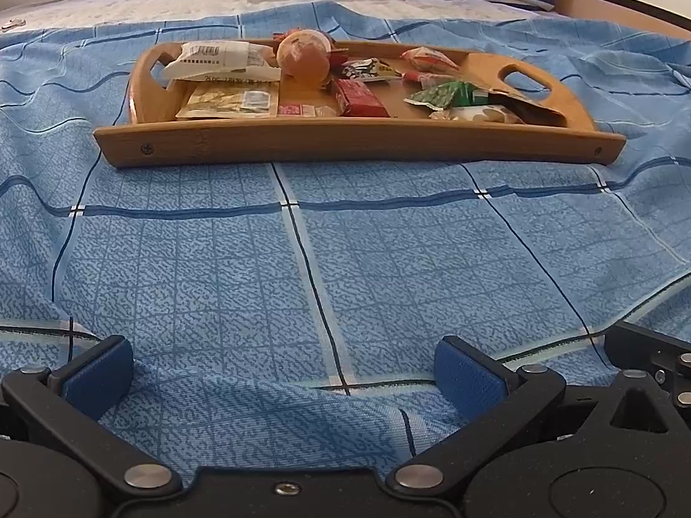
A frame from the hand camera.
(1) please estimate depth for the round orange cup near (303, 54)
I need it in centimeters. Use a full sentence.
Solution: In this image, the depth of the round orange cup near (303, 54) is roughly 36.7 cm.
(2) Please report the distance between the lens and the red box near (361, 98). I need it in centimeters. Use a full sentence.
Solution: The depth of the red box near (361, 98) is 30.9 cm.
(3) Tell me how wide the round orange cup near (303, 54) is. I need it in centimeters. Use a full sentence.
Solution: In reality, the round orange cup near (303, 54) is 4.7 cm wide.
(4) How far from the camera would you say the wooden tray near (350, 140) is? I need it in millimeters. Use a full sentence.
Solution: The camera sees the wooden tray near (350, 140) at a depth of 269 mm.
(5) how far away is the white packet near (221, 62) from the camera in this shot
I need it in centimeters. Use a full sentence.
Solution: The white packet near (221, 62) sits 35.2 cm from the camera.
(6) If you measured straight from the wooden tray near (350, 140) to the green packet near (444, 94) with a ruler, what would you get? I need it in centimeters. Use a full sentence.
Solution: The straight-line distance between the wooden tray near (350, 140) and the green packet near (444, 94) is 10.6 cm.
